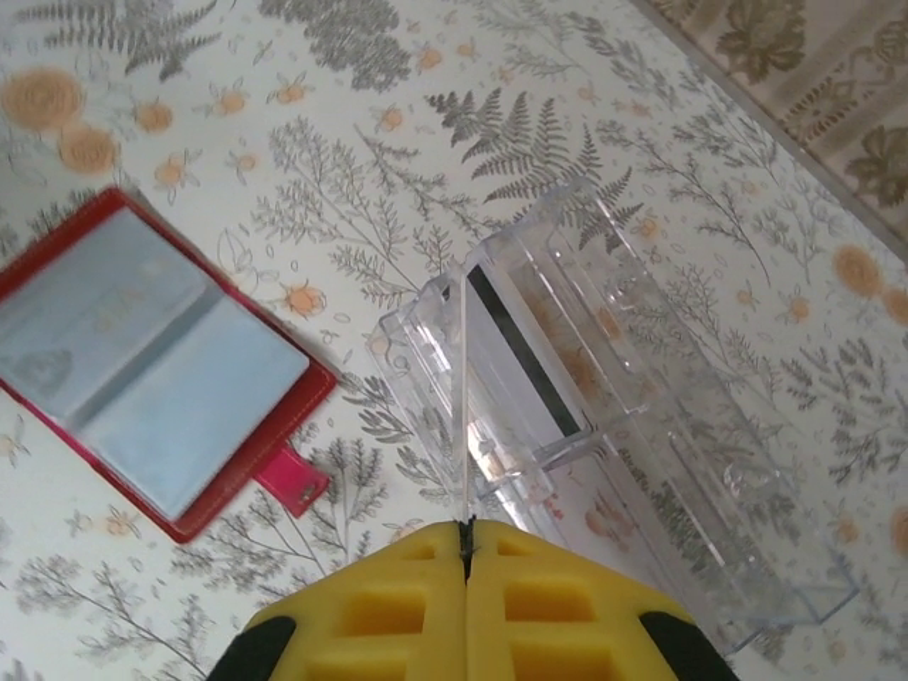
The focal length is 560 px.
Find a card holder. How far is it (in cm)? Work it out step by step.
Location: (165, 376)
Opposite edges: (24, 252), (307, 504)
Size in pixels = √((307 - 24)² + (504 - 252)²) = 379 px
True size ≈ 18.6 cm
Depth = focal length × true size / size in pixels = 560 × 18.6 / 379 = 27.5 cm
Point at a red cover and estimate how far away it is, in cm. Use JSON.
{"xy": [263, 457], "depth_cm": 26.7}
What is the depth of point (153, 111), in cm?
31.4
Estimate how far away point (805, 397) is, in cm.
35.1
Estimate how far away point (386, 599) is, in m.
0.071
